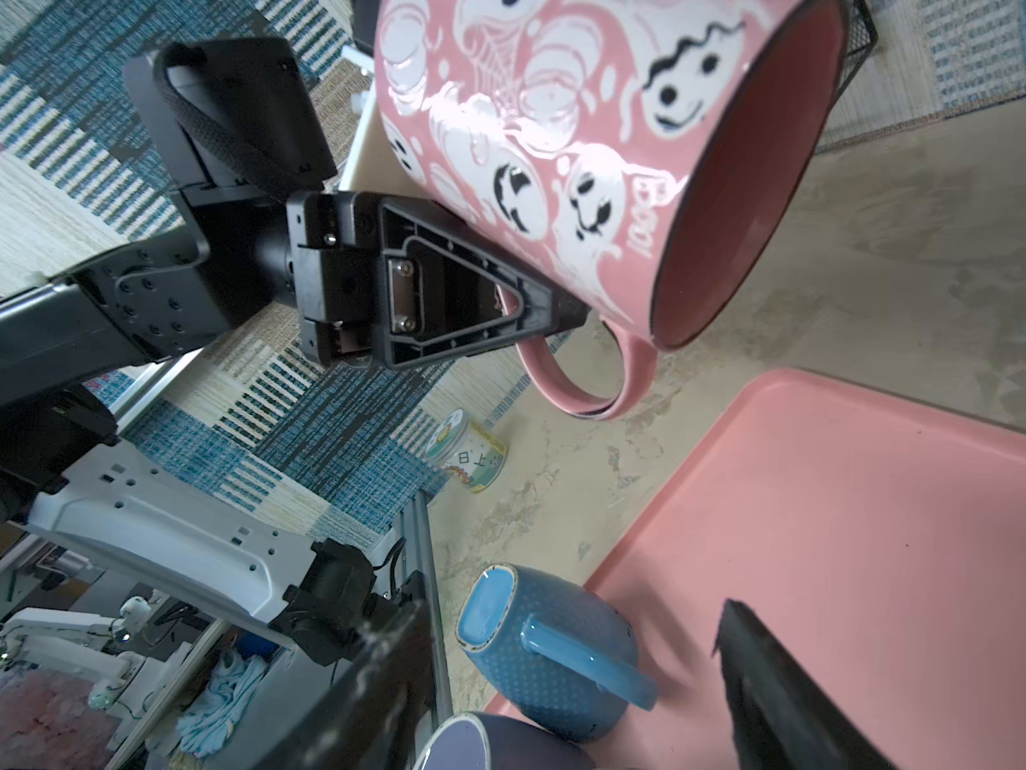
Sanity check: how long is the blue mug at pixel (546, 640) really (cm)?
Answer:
12.2
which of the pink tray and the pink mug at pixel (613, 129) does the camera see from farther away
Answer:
pink tray
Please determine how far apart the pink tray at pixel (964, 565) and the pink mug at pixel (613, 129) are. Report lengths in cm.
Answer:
25.4
